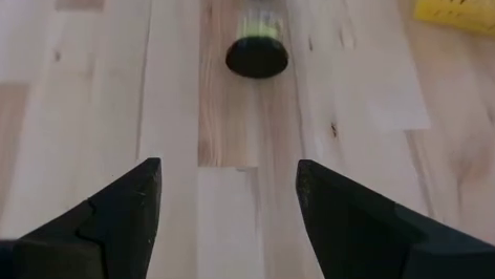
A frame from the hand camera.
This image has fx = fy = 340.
Suppose the yellow basket at pixel x=485, y=7 gets nudged to the right in the picture; would it end up more centred?
No.
Sorting detections by x descending, would the yellow basket at pixel x=485, y=7 come after or before an object sitting exactly at the image centre?
Before.
